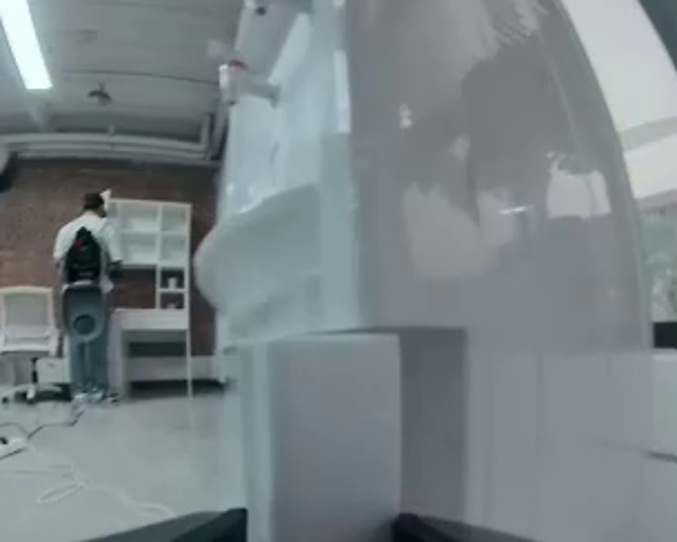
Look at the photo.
distance camera the spot at pixel 176,274
~3.15m.
From the spot at pixel 176,274, how far is the spot at pixel 154,336?
~0.66m.
the depth at the spot at pixel 207,312?
~3.31m.
What is the direct line distance between the spot at pixel 207,312 and the spot at pixel 163,236?
~0.89m.
How far away does the spot at pixel 163,236 sit from the point where this was shot?
~3.16m.
